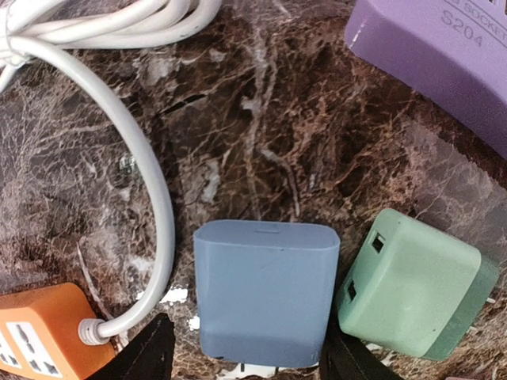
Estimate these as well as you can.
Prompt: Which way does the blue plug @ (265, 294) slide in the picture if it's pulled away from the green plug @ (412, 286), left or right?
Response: left

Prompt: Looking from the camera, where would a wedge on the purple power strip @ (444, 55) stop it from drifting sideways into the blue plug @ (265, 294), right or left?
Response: left

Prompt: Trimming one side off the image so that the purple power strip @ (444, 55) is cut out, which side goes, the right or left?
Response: right

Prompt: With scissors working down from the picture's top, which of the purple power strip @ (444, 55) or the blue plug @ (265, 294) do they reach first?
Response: the purple power strip

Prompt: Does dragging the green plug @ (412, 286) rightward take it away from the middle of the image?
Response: yes

